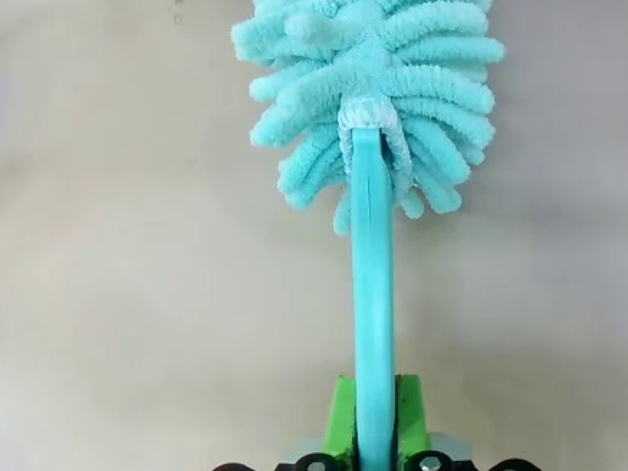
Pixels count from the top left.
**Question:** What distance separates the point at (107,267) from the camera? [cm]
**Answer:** Estimated at 27.3 centimetres.

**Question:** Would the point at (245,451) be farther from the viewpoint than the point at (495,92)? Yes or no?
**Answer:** Yes.

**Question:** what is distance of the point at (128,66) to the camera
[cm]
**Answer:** Roughly 26.6 centimetres.

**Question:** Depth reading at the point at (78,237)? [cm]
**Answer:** 28.1 centimetres.

